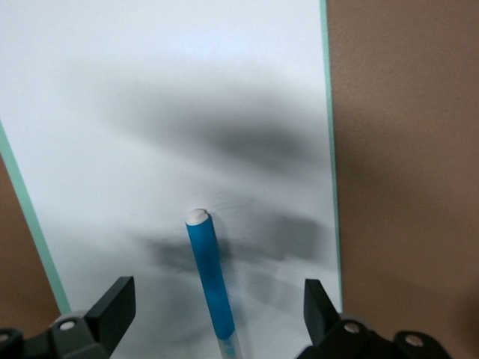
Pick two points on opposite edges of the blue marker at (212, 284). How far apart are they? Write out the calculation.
Real size ≈ 1.5 cm
Edges: (202, 287), (224, 282)
Apparent size = sqrt((224 - 202)^2 + (287 - 282)^2) = 23 px
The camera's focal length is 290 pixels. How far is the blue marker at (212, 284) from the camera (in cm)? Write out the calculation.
Distance = focal length * real size / apparent size = 290 * 1.5 / 23 = 18.9 cm
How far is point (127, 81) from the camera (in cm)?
17.7
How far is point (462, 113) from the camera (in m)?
0.169
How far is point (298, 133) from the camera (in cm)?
17.8
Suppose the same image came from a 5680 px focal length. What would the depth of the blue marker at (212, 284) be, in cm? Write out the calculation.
Distance = focal length * real size / apparent size = 5680 * 1.5 / 23 = 370.4 cm
